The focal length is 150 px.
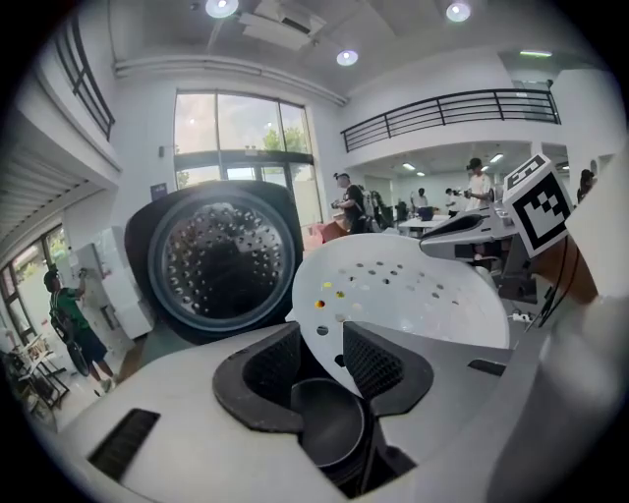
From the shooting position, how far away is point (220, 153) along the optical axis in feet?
7.922

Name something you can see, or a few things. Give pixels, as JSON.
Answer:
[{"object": "tray", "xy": [414, 295]}]

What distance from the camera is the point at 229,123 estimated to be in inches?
94.77

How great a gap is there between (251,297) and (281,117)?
4929mm

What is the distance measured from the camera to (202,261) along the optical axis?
183mm

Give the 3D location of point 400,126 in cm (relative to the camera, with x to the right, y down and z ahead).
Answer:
(220.2, -342.2, 308.3)

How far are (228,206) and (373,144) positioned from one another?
199.53 inches

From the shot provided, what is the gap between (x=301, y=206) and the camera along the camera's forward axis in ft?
13.544

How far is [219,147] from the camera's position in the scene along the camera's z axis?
2348 millimetres

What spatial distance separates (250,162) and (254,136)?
2.400ft

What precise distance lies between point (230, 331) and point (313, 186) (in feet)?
15.167

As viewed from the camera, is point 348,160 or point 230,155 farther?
point 348,160

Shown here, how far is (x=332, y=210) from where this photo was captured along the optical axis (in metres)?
4.511

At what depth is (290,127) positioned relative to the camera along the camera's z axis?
3.498 meters

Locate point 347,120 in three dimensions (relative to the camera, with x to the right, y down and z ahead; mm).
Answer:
(919, -4435, 4069)

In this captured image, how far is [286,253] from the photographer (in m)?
0.265
